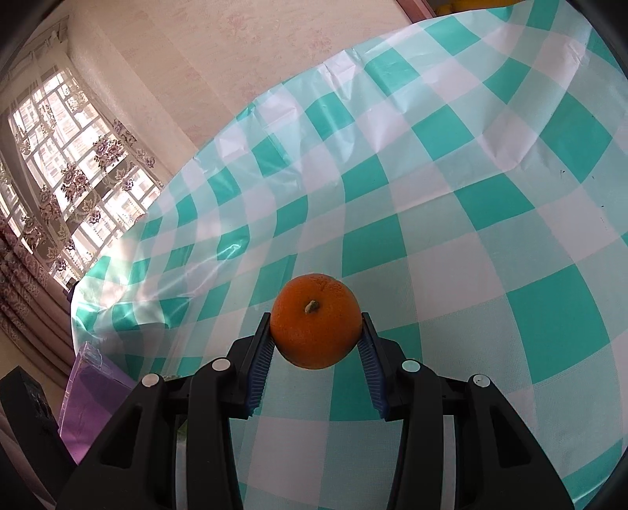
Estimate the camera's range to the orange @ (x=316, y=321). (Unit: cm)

about 9.8 cm

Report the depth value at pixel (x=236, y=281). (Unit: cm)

about 30.7 cm

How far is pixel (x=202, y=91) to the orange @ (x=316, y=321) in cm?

about 106.5 cm

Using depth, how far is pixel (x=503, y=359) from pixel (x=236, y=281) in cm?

about 29.8 cm

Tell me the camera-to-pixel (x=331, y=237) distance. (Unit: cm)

about 24.6 cm

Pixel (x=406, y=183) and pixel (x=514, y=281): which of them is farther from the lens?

pixel (x=406, y=183)

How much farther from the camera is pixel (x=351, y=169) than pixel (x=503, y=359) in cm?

about 21.1 cm

